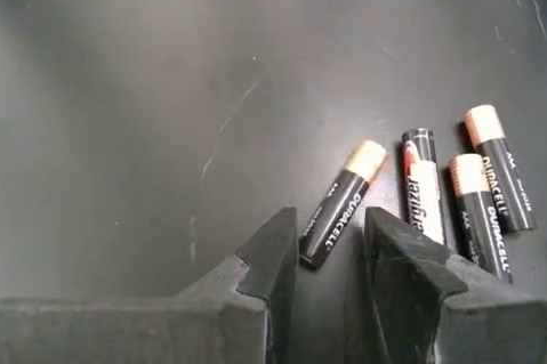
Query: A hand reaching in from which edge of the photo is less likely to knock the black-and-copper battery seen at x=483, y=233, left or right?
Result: Left
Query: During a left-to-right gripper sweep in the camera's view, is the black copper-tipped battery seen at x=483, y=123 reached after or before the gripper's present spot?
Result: After
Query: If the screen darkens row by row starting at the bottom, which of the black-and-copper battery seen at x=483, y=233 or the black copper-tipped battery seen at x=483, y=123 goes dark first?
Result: The black-and-copper battery
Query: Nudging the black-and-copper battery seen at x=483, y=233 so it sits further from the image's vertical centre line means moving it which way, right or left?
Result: Right
